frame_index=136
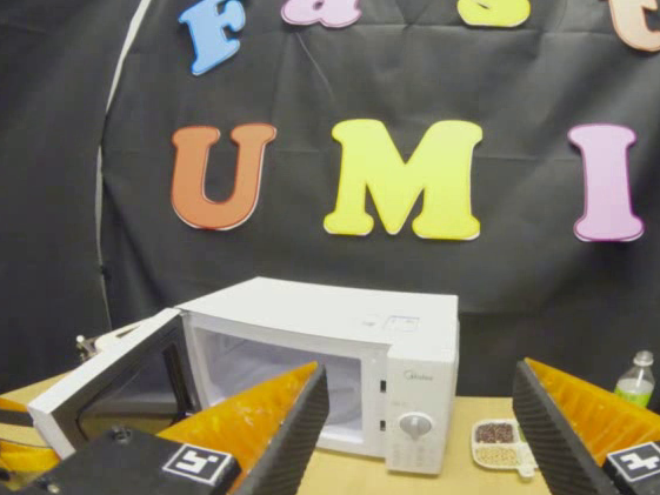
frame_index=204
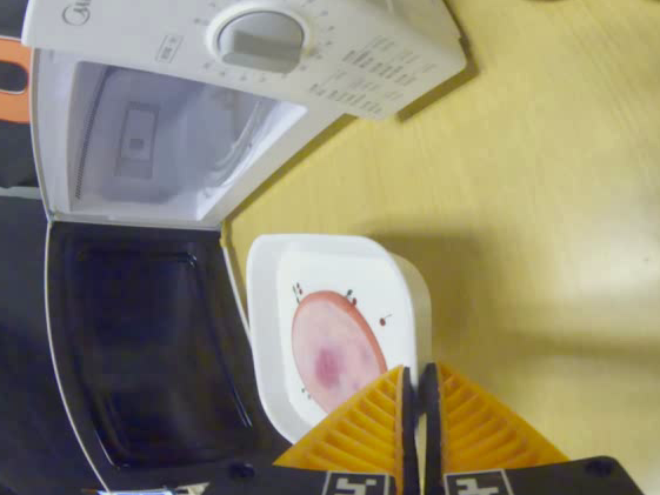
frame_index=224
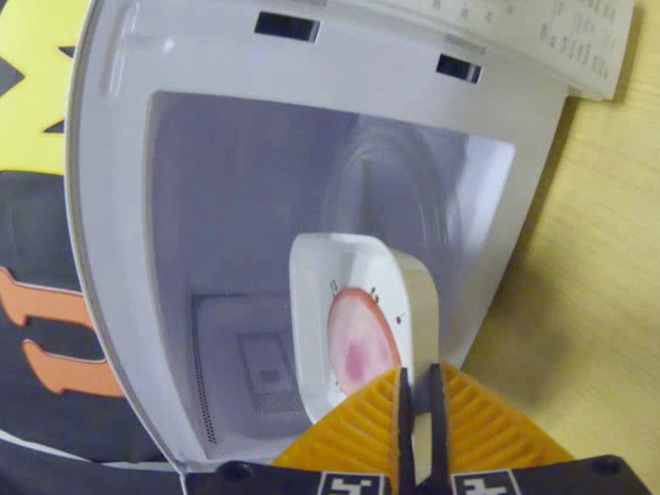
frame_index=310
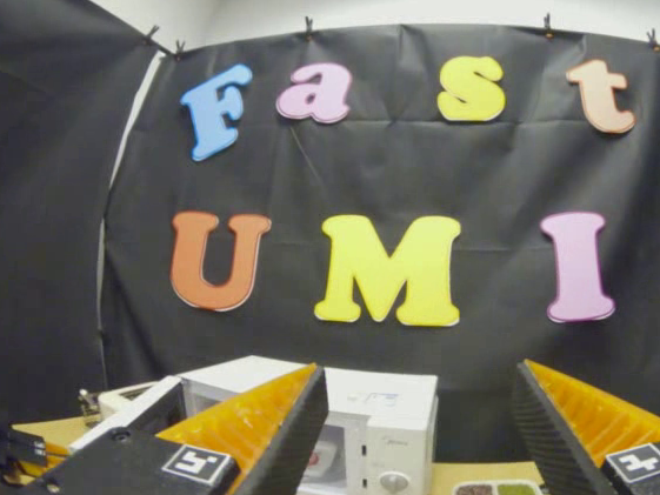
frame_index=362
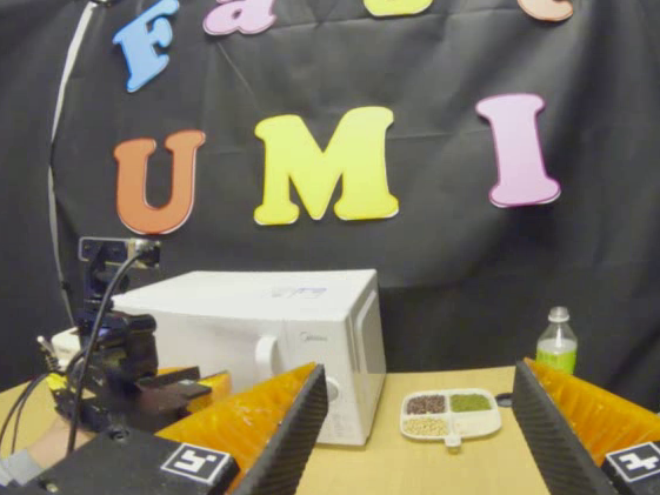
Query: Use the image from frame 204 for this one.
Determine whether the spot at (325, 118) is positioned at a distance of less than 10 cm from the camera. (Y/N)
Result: N
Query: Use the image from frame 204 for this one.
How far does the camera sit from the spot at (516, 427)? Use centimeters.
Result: Looks like 8.9 cm.
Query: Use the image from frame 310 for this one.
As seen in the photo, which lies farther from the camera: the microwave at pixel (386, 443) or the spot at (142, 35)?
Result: The spot at (142, 35) is the farther one.
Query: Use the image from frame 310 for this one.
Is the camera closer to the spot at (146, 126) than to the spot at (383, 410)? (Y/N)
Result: N
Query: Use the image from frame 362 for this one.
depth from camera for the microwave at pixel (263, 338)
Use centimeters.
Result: It's 49.1 cm away.
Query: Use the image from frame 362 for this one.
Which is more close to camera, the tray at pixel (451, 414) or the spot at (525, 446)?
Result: The spot at (525, 446), I think.
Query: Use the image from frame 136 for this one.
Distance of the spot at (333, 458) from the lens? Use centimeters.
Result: It's roughly 51.1 cm from the lens.
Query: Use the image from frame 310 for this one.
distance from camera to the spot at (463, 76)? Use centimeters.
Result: It's about 95.9 cm away.
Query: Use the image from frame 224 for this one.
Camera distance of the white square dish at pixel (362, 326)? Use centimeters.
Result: 18.3 cm or so.
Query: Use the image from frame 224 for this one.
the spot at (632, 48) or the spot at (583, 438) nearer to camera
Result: The spot at (632, 48), it seems.
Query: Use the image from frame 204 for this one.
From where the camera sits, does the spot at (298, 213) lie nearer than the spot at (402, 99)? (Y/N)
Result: N
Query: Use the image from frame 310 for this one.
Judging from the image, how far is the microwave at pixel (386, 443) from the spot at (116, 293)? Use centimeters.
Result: My estimate is 89.0 cm.
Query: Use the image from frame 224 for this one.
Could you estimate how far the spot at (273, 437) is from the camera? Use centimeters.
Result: Close to 27.6 cm.
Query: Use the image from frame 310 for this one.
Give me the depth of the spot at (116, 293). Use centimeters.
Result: 97.7 cm, roughly.
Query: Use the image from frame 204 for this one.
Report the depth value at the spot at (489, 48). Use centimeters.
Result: Approximately 18.4 cm.
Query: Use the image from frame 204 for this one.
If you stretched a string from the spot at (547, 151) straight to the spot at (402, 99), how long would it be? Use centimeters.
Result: The distance is about 9.3 cm.
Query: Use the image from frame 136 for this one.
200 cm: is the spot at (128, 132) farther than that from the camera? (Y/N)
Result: N
